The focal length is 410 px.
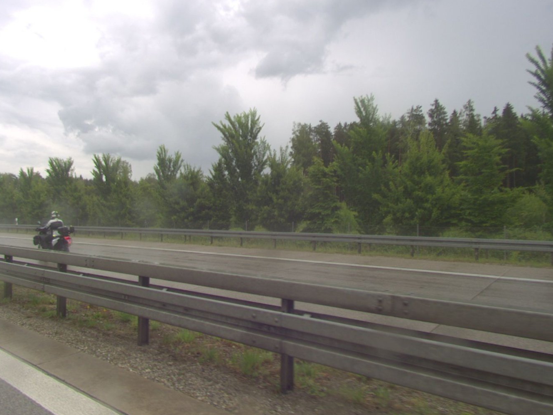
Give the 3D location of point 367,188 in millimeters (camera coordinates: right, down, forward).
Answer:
(4091, -816, 19485)

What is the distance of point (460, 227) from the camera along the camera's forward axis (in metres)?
17.8

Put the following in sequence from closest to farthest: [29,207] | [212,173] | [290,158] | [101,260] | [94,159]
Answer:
1. [101,260]
2. [290,158]
3. [212,173]
4. [94,159]
5. [29,207]

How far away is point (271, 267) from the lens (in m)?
12.4

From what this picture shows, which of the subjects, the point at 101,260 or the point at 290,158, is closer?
the point at 101,260

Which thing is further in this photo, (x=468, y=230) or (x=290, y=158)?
(x=290, y=158)

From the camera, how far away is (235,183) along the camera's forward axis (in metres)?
23.3

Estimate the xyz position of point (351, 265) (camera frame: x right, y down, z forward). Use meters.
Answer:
(2.29, 1.74, 13.19)

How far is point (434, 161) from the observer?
1823 centimetres

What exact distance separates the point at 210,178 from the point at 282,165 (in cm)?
604

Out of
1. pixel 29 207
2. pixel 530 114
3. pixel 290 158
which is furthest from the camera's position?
pixel 29 207

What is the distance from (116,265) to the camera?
11307mm

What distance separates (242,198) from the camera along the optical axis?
2386cm

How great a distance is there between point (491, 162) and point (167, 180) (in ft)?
63.3

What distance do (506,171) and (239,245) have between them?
37.2 ft

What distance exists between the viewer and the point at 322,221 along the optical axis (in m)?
21.4

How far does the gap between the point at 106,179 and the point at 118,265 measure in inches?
895

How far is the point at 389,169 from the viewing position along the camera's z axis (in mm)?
19082

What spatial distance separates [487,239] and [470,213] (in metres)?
3.56

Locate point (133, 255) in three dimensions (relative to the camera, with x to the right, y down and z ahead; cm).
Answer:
(-404, 132, 1132)

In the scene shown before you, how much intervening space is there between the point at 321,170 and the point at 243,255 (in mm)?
7544

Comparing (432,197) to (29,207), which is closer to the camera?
(432,197)

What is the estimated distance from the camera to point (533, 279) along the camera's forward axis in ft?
35.0
